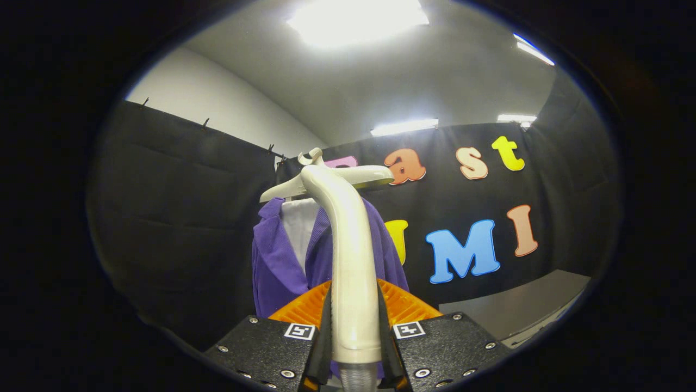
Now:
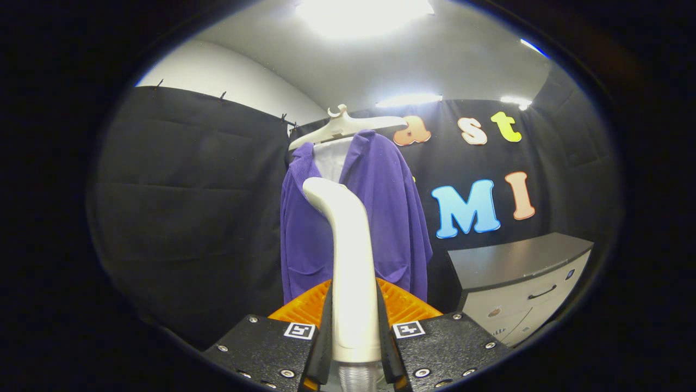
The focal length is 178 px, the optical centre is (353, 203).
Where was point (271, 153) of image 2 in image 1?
[255, 189]
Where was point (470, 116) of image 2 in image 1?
[469, 145]
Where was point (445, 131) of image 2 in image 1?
[441, 165]
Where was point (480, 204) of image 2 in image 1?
[479, 246]
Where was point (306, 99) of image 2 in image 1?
[296, 126]
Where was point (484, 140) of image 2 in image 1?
[484, 173]
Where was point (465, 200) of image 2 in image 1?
[463, 243]
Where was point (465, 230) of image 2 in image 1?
[462, 274]
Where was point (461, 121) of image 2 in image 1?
[459, 152]
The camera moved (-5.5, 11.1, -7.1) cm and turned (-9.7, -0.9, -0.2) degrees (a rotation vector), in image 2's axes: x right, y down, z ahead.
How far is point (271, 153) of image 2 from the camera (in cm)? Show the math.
In image 1: (255, 189)
Lens distortion: too large to triangulate
Depth by eye ≈ 114.7 cm
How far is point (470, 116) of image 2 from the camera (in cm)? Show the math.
In image 1: (469, 145)
Lens distortion: too large to triangulate
Depth by eye ≈ 82.8 cm
